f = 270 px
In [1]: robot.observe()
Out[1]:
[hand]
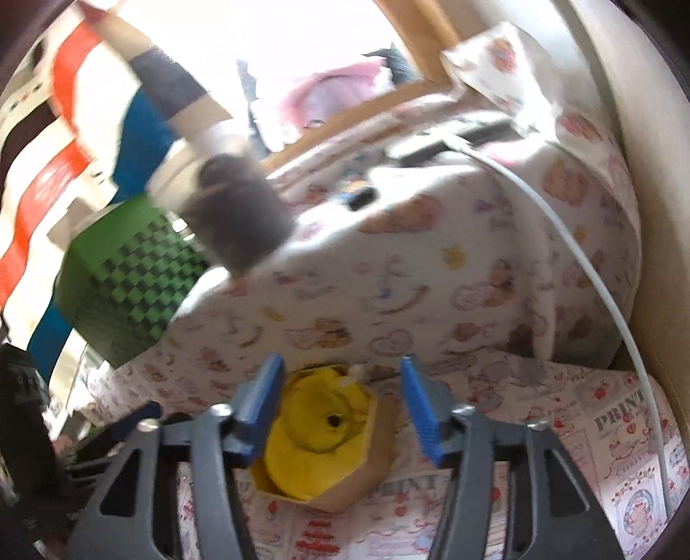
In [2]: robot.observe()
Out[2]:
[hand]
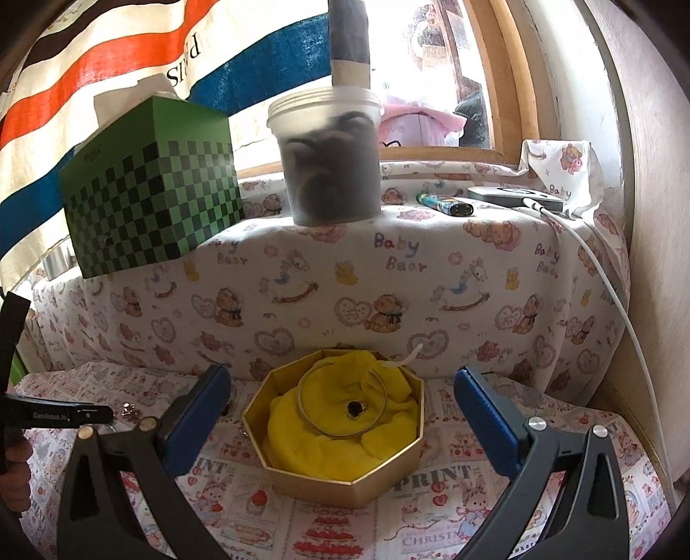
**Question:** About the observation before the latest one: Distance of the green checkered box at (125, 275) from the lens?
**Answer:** 18.6 cm

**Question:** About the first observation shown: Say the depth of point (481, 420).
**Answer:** 6.8 cm

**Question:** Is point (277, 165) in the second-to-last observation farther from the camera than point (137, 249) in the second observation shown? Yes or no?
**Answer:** Yes

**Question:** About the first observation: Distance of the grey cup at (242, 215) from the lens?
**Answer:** 17.4 cm

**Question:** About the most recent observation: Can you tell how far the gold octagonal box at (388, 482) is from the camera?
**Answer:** 12.6 cm

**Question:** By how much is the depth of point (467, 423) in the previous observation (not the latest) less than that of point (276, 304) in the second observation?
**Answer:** 13.9 cm

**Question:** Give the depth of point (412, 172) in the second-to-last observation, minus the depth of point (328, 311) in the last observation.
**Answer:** -5.7 cm

